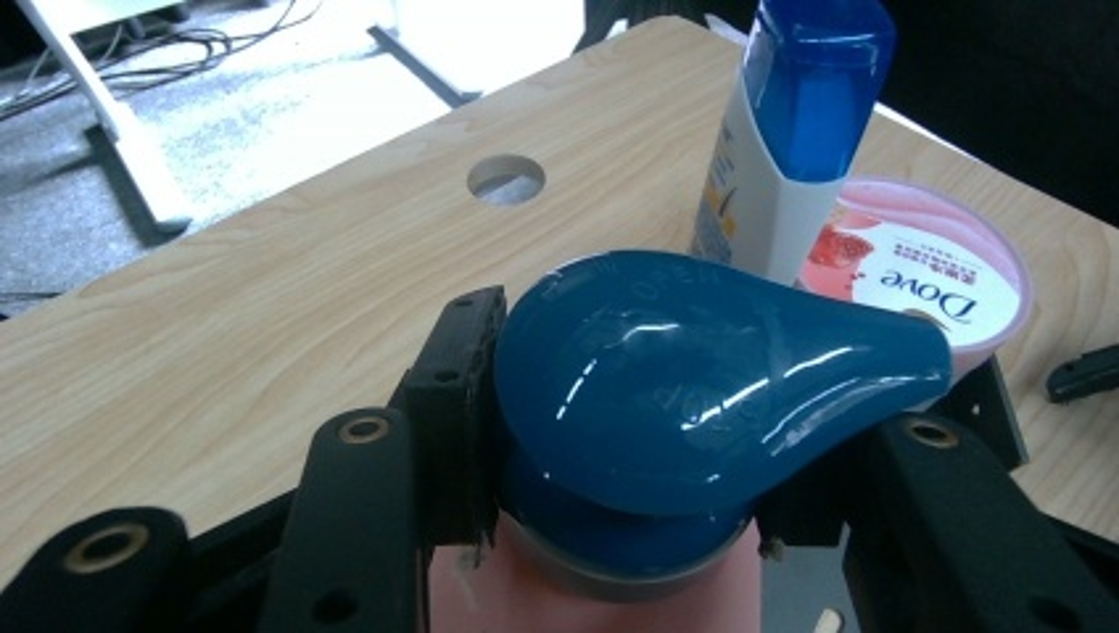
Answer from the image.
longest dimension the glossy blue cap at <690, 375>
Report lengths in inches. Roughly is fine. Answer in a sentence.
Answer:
Based on the photo, the length of the glossy blue cap at <690, 375> is estimated at 2 inches.
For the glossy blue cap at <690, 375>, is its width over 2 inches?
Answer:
no
